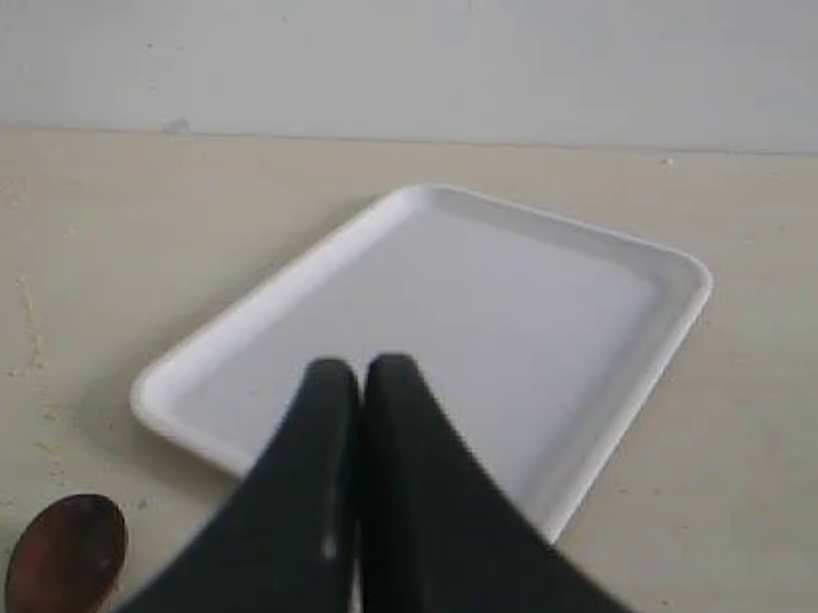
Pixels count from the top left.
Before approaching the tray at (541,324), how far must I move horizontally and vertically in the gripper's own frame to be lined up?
0.093 m to the right, 0.180 m down
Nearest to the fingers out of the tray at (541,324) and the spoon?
the spoon
